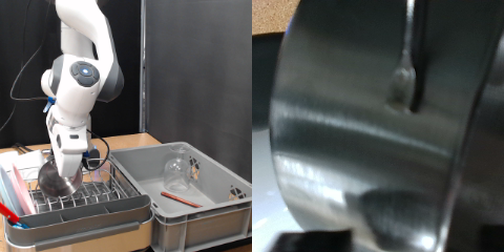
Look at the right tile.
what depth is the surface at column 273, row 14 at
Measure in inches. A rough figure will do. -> about 13 inches
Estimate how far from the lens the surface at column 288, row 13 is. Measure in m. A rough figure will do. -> about 0.32 meters
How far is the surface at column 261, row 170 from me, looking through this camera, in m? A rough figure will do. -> about 0.15 meters
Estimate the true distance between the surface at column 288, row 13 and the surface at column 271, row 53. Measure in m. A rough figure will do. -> about 0.21 meters
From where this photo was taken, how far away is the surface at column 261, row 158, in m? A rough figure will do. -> about 0.15 meters
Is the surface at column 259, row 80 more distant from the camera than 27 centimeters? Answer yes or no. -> no
